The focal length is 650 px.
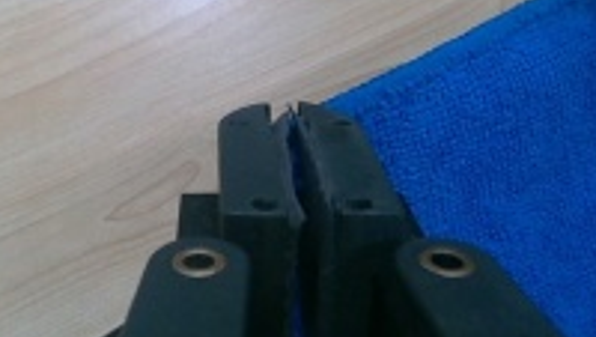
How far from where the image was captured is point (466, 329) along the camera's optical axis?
62 mm

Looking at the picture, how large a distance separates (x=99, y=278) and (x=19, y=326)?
2.6 centimetres

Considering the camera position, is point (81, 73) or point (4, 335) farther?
point (81, 73)

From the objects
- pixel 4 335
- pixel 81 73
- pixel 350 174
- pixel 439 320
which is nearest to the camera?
pixel 439 320

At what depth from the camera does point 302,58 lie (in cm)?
26.0

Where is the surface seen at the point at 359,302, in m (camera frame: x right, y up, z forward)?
(0.007, -0.016, 0.079)

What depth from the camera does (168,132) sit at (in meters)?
0.227

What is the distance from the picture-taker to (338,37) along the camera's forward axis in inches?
10.62

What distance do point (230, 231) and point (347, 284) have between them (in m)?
0.015

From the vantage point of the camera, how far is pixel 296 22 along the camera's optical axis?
0.272 metres

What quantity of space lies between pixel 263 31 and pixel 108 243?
0.113 m

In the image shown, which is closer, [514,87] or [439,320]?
[439,320]

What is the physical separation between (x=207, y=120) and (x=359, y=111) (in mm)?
133

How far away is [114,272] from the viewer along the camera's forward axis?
0.637 ft

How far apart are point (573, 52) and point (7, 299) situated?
160mm

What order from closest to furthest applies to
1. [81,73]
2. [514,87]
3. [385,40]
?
1. [514,87]
2. [81,73]
3. [385,40]

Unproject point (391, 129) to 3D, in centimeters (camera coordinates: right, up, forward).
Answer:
(1.5, 0.7, 11.1)

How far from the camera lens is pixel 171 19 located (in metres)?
0.261

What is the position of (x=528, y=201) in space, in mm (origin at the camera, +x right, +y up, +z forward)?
(43, -6, 128)

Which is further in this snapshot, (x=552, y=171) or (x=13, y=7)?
(x=13, y=7)

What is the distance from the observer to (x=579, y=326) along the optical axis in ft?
0.442

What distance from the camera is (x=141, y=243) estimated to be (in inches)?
7.92

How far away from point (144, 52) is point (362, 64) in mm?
87
